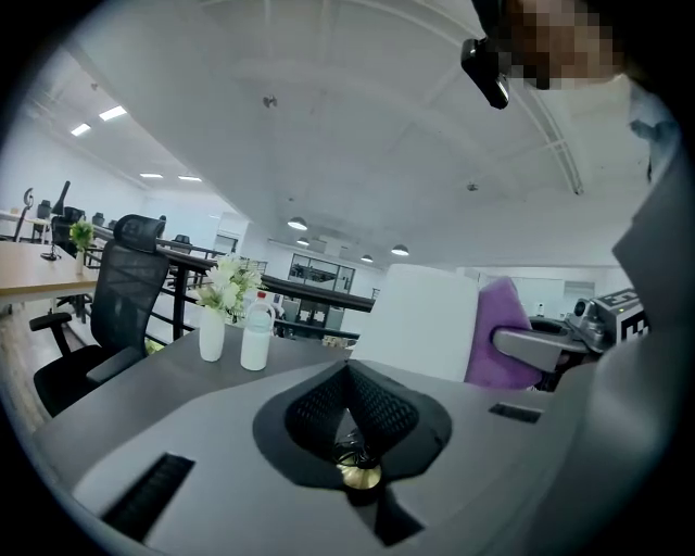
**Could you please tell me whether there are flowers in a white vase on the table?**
Yes, a white vase on the table holds pale flowers with some greenery.

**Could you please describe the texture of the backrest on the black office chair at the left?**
The backrest has a see-through mesh texture.

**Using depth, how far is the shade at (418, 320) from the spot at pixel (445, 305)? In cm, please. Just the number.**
3.2

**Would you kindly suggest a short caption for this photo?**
Fisheye view of an open-plan office

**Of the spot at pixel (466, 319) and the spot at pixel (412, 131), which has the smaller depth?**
spot at pixel (466, 319)

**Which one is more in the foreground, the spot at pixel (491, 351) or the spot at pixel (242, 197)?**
spot at pixel (491, 351)

